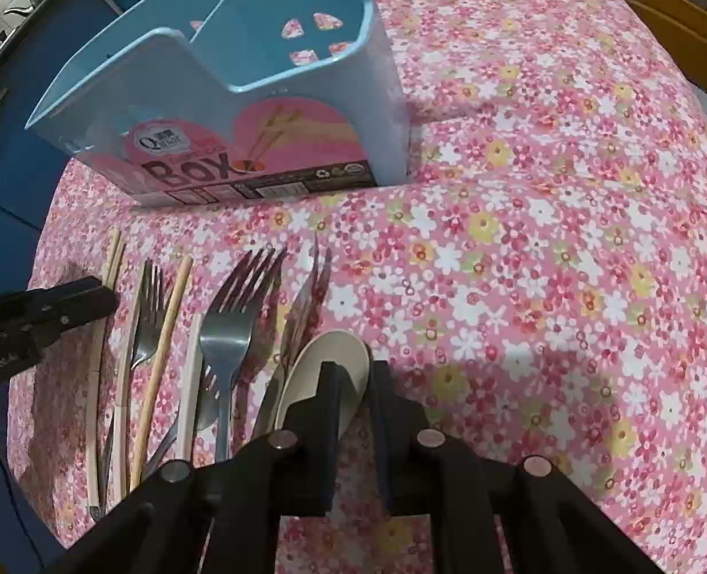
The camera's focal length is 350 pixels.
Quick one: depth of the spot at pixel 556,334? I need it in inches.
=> 4.4
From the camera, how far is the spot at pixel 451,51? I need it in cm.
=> 17.4
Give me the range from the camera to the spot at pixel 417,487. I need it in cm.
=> 6.4
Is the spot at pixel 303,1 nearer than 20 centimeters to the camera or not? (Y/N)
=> Y
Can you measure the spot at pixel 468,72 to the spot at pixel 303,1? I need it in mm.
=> 101
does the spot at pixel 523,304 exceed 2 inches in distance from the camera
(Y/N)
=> Y
